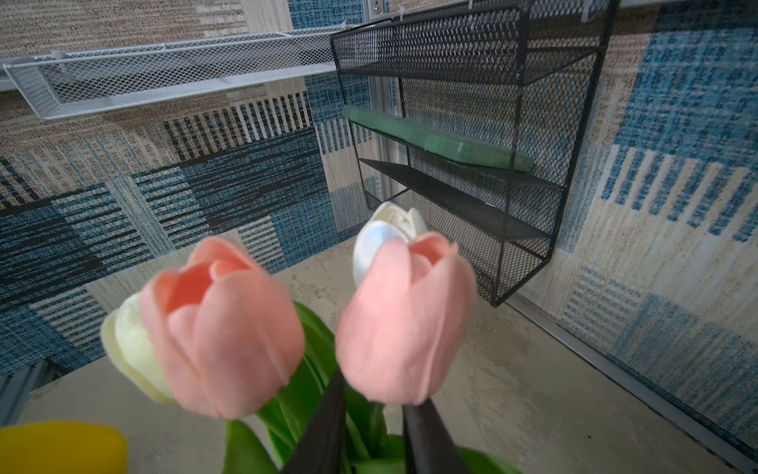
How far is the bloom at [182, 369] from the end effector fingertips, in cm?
6.0 cm
